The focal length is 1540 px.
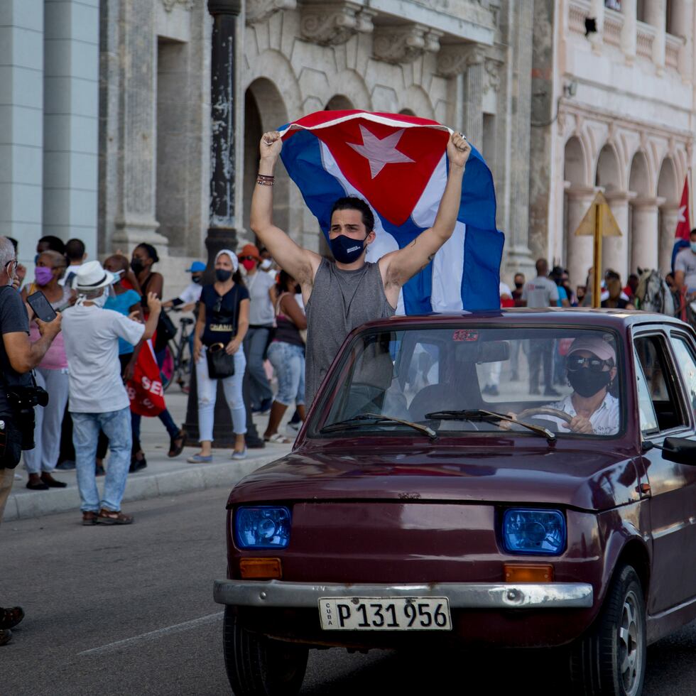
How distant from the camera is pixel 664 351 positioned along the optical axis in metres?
6.61

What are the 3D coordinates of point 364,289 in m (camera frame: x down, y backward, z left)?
(-0.26, -6.77, -0.07)

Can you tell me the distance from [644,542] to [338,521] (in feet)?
3.68

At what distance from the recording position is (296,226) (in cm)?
2673

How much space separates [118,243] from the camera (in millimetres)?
21281

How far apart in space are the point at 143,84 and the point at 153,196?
5.21 feet

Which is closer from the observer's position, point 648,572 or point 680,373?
point 648,572

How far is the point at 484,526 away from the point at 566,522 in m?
0.26

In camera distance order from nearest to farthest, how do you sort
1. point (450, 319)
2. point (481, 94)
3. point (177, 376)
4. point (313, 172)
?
point (450, 319), point (313, 172), point (177, 376), point (481, 94)

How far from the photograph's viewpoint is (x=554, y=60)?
35125mm

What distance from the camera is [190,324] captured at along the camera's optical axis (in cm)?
2219

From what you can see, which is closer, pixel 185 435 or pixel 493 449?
pixel 493 449

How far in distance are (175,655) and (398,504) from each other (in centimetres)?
191

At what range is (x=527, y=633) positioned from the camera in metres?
4.99

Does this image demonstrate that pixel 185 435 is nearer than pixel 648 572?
No

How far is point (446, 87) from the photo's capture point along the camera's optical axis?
31.5m

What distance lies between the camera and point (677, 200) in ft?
144

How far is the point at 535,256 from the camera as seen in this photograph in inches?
1383

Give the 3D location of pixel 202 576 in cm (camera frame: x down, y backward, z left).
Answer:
(127, -861, 81)

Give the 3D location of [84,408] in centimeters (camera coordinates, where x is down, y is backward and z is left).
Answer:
(40, -1034, 177)

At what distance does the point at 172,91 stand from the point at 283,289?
8311 mm

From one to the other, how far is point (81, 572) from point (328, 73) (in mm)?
19446

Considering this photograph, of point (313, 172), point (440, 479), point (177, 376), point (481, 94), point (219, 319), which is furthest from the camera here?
point (481, 94)
